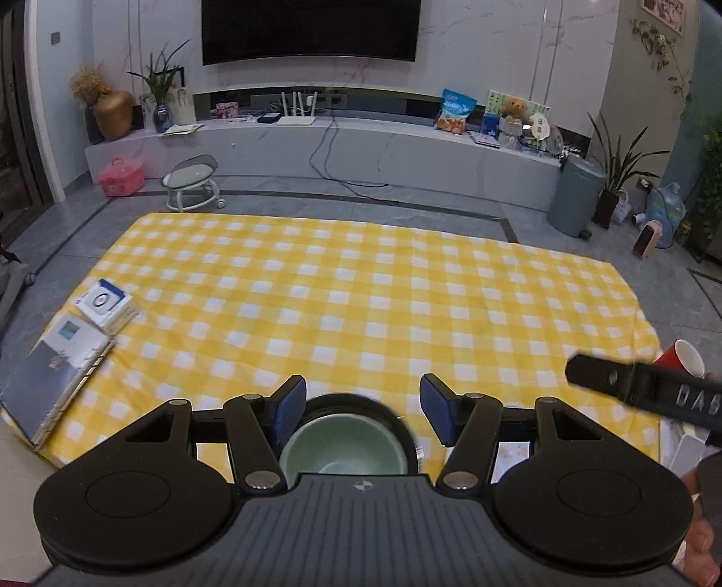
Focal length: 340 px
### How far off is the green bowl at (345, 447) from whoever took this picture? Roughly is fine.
Roughly 28 centimeters.

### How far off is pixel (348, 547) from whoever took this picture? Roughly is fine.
Roughly 5 centimeters.

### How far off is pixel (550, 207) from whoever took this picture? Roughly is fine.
Roughly 170 centimeters.

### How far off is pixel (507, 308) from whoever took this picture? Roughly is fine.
Roughly 52 centimeters.

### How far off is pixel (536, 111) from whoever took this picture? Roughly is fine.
Roughly 154 centimeters.

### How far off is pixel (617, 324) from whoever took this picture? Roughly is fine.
Roughly 51 centimeters.

